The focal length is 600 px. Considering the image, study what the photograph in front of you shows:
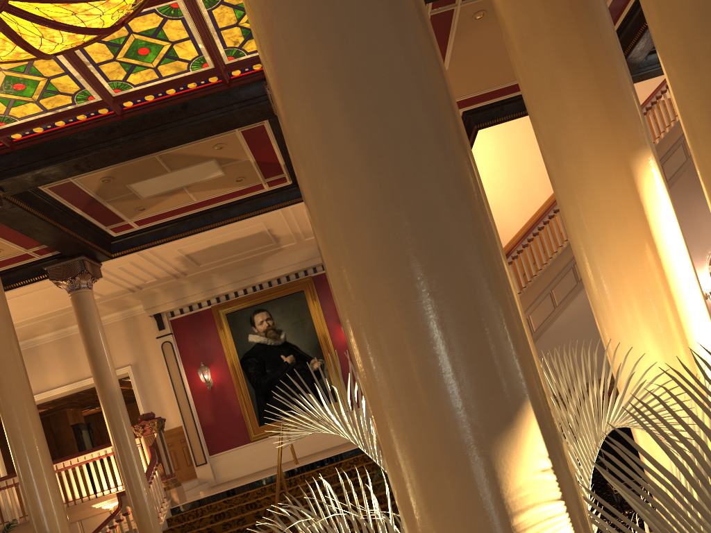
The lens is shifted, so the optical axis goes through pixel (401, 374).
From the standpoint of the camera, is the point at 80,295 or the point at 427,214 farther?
the point at 80,295

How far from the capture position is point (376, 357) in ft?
3.59

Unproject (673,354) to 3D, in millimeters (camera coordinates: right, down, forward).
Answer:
(854, -60, 1906)

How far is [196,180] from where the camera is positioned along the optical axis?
9.07m

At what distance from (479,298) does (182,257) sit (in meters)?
12.6

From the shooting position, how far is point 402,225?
1.05m

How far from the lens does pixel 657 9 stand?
50.2 inches

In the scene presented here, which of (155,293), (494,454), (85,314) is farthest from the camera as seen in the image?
(155,293)

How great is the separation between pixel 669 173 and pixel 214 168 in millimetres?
8415

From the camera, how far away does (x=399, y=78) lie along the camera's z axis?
42.2 inches

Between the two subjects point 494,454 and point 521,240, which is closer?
point 494,454

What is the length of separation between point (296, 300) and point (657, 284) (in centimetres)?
1341

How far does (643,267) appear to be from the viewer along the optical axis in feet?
6.30

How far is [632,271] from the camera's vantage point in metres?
1.93

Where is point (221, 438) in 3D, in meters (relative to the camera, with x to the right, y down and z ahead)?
(-4.36, 1.55, 14.55)

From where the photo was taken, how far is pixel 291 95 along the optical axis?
1.12m

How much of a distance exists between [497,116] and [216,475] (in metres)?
10.0

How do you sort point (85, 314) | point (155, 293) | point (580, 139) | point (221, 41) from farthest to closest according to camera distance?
point (155, 293)
point (85, 314)
point (221, 41)
point (580, 139)

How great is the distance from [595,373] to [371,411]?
1.92 ft

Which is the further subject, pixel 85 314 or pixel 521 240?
pixel 521 240

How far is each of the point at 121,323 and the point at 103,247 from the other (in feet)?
17.7

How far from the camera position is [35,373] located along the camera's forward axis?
14.7m

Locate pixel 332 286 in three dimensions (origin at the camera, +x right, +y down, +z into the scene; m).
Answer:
(-0.14, -0.17, 1.17)
